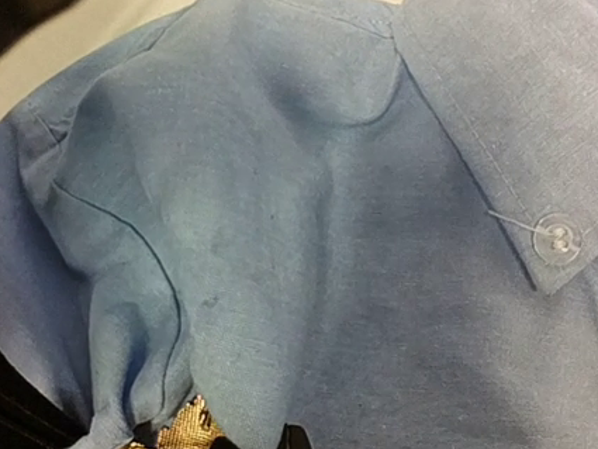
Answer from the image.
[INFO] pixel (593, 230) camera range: 85 mm
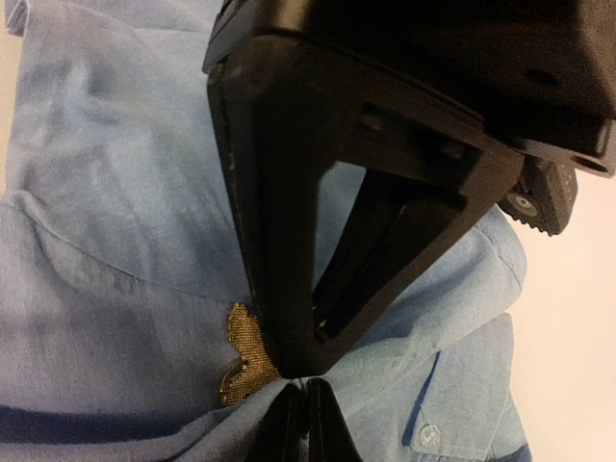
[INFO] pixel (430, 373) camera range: 134 mm
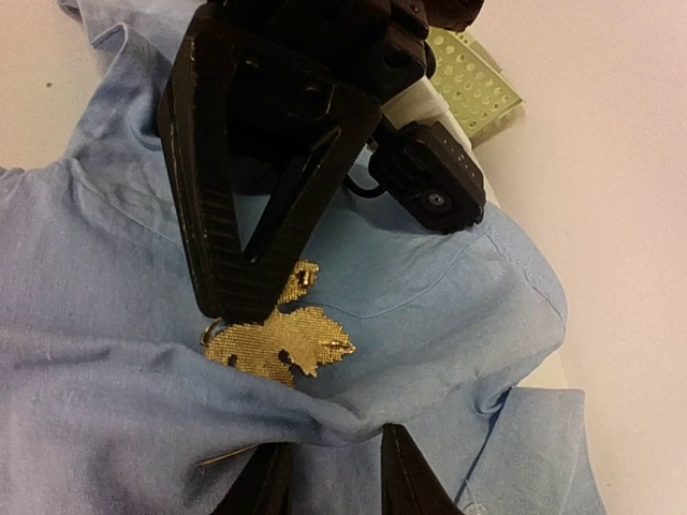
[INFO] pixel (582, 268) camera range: 285 mm
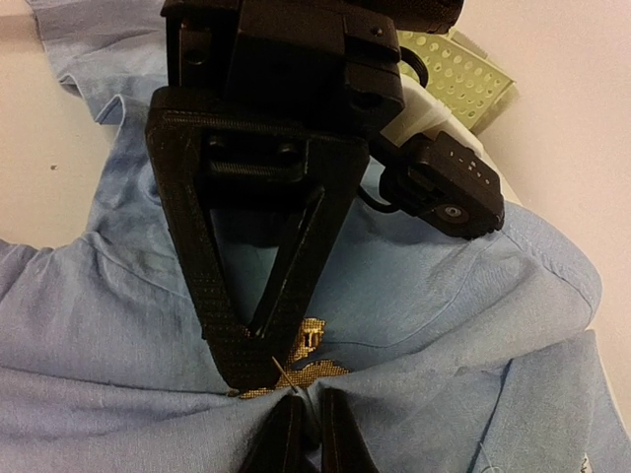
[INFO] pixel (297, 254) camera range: 98 mm
